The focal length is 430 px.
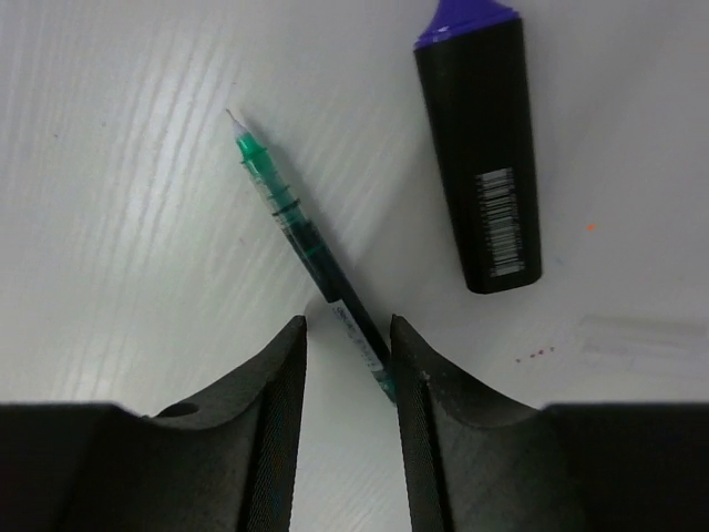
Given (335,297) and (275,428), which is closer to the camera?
(275,428)

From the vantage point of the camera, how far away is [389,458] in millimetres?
175

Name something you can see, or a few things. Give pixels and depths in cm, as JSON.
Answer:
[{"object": "thin dark pen", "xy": [297, 217], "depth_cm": 13.3}, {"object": "black-and-purple marker", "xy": [481, 146], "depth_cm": 11.5}]

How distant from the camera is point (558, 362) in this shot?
0.155 m

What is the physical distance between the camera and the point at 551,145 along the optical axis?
0.127m

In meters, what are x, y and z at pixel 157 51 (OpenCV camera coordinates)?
(-0.055, -0.061, 0.121)

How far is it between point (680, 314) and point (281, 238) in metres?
0.137

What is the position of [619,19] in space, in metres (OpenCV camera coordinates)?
(0.071, -0.066, 0.114)

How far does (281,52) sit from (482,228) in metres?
0.075

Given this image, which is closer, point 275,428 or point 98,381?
point 275,428

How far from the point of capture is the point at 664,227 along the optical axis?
135 millimetres

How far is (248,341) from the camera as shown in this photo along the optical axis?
156 millimetres

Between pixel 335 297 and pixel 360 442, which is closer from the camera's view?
pixel 335 297

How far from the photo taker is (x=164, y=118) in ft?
0.418

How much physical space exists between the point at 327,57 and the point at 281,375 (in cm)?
8.6

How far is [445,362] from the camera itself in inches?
4.05

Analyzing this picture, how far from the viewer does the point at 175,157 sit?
0.132 meters

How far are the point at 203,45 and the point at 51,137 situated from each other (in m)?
0.056
